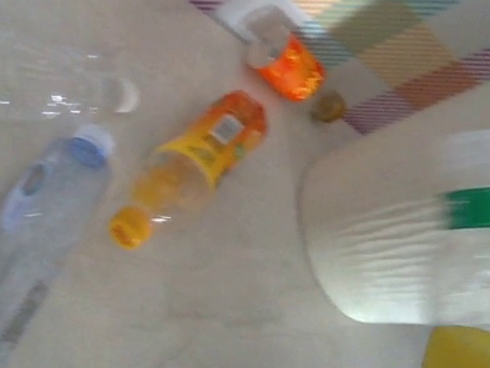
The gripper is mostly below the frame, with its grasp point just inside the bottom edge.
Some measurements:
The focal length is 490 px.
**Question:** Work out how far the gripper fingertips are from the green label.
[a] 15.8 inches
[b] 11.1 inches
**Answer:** [a]

